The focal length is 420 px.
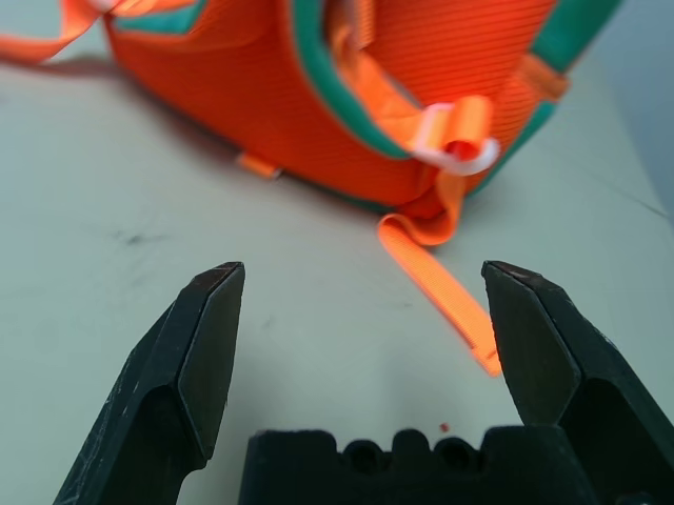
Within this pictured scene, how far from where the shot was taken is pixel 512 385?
106mm

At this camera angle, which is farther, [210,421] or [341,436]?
[341,436]

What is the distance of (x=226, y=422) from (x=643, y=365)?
290 millimetres

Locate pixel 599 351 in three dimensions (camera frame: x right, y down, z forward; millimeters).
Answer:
(52, 19, 80)

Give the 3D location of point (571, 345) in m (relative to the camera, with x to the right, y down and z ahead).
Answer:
(0.048, 0.018, 0.082)

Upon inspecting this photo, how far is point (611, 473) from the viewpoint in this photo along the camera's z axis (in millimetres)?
73

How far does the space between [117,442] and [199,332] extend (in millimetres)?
26

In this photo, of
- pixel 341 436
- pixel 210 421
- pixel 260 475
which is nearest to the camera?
pixel 260 475

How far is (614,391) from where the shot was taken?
73 millimetres

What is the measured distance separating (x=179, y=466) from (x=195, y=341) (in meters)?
0.025

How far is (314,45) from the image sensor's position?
17.3cm

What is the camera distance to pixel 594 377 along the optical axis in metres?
0.075

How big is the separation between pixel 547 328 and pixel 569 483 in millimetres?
39

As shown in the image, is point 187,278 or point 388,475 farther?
point 187,278

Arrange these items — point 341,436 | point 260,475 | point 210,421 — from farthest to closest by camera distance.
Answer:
point 341,436 → point 210,421 → point 260,475

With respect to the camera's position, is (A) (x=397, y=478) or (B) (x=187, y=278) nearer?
(A) (x=397, y=478)

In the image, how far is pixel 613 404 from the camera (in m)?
0.073

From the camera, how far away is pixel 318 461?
60 millimetres

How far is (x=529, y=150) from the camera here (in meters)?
0.448

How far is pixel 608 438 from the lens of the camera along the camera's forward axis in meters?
0.074

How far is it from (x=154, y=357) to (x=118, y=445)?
0.059ft

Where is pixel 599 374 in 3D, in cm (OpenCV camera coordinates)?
(4.9, 2.2, 7.5)
